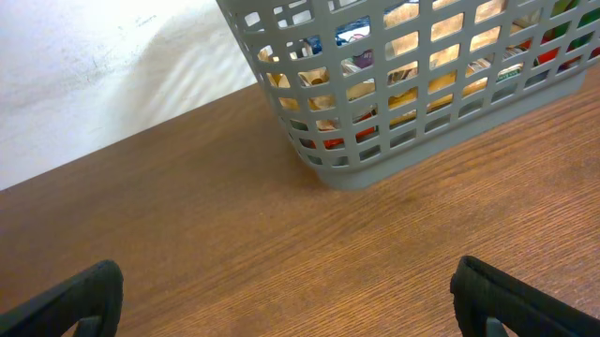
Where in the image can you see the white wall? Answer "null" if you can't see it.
(84,56)
